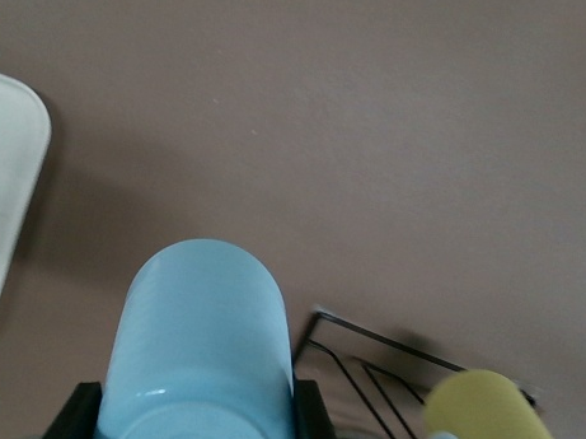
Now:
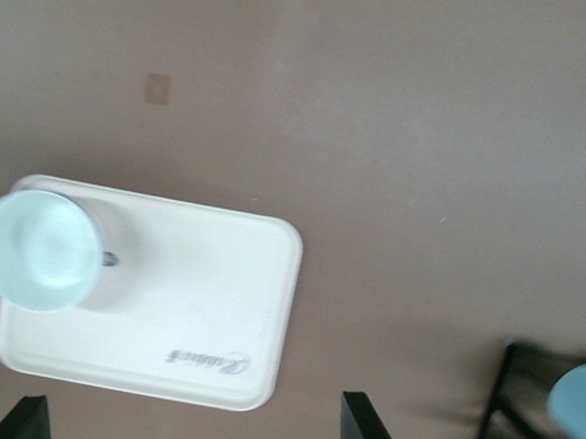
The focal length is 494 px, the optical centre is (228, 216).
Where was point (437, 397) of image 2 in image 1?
hidden
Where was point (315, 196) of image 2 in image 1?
[85, 66]
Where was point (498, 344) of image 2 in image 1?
[302, 310]
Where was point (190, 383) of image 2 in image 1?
out of view
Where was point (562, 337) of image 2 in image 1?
[380, 314]
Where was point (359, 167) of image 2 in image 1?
[150, 36]
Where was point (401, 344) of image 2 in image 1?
hidden
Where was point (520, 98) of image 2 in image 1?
out of view
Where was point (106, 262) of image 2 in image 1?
out of view
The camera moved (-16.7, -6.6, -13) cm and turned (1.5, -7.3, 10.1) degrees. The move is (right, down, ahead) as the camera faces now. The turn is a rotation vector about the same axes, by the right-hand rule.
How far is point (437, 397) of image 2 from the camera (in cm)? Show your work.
Match in image 1: hidden, so can't triangulate
Depth ≈ 54.7 cm
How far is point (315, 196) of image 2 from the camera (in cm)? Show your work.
Match in image 1: (85, 66)
Lens distortion: small
Corrected for the turn = (85, 66) rotated by (-1.5, 7.3, -10.1) degrees = (130, 105)
Disparity in x = 130 - 315 = -185 px
Pixels from centre = 130 - 228 = -98 px
Depth = (focal length * move right - pixels from centre * move ahead) / disparity = (494 * (-16.7) - (-98) * (-13)) / (-185) = (-8249.8 - 1274) / (-185) = -9523.8 / (-185) = 51.5 cm
